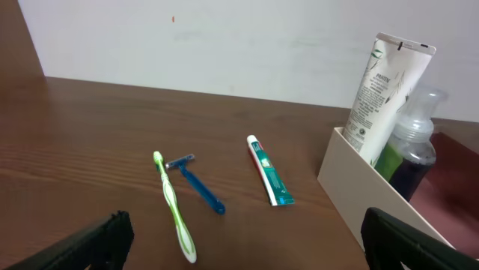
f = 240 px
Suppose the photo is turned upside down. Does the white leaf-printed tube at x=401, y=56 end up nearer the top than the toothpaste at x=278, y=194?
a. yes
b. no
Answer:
b
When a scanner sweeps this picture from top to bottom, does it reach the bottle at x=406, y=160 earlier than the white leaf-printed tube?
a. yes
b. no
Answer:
b
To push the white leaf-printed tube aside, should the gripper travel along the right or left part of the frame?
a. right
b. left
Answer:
a
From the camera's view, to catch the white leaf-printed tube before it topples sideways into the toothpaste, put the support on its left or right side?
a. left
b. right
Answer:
a
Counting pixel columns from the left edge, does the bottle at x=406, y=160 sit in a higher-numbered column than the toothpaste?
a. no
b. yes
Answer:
b
